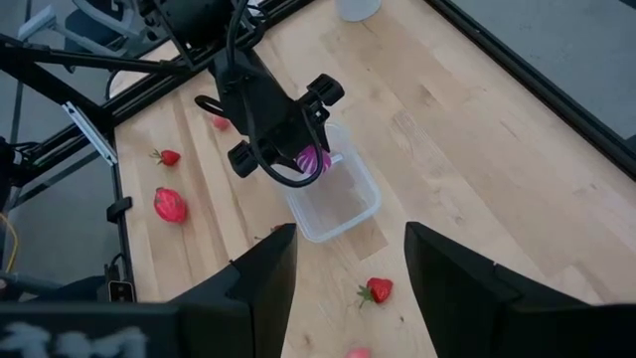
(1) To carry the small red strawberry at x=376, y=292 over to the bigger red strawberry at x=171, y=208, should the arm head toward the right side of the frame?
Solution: no
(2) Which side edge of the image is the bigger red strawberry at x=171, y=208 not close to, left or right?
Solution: right
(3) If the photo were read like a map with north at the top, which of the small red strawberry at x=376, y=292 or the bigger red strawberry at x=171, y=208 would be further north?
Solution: the bigger red strawberry
